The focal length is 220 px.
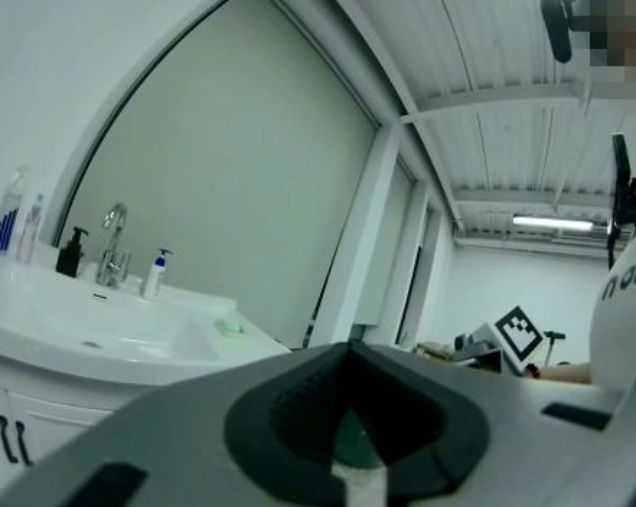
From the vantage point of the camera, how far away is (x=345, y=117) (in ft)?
4.975

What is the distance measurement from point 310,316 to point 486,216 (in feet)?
11.236

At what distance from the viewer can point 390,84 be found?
152.0 cm

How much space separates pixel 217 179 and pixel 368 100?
1.418m

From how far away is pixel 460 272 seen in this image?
358.6cm

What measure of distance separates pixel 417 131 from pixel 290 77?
5.022 ft

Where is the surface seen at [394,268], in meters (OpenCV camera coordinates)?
(0.859, 0.180, 2.353)

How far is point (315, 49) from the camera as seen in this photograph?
1185mm

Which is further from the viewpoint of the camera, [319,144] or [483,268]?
[483,268]

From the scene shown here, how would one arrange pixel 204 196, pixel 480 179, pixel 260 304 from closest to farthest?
pixel 204 196 → pixel 260 304 → pixel 480 179

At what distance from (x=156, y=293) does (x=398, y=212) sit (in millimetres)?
2259

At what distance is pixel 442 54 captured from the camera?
1.096 metres

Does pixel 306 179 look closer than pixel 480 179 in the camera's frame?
Yes

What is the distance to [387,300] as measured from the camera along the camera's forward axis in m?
2.309

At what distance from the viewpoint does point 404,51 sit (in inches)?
47.39

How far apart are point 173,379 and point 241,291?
86.2 cm

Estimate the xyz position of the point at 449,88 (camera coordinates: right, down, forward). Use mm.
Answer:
(1095, -1440, 1361)

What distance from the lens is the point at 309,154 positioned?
1.359 meters

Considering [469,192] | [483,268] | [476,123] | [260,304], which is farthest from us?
[483,268]

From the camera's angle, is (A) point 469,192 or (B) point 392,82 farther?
(A) point 469,192

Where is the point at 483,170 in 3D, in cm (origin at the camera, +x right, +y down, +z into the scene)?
(205.7, -103.7, 212.4)

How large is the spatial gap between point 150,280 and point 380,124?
2.064 m

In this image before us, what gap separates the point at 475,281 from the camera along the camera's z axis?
337.8cm
